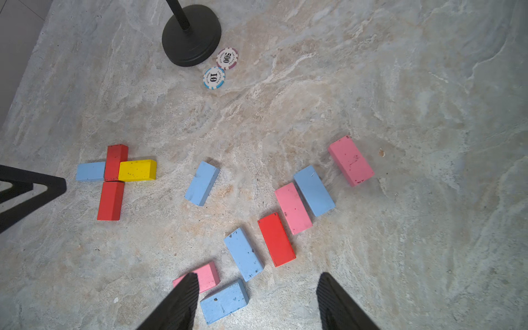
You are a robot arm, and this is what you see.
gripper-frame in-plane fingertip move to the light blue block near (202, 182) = 0.084 m left / 0.050 m down
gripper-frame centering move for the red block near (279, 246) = 0.029 m right / 0.101 m down
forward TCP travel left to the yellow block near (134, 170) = 0.216 m
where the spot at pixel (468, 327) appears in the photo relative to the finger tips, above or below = Below
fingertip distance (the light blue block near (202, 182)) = 0.208 m
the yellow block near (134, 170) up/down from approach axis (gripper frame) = 0.046 m down
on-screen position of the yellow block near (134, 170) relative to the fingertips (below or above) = Above
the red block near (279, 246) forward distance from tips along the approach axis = 0.116 m
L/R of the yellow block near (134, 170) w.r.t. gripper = Left
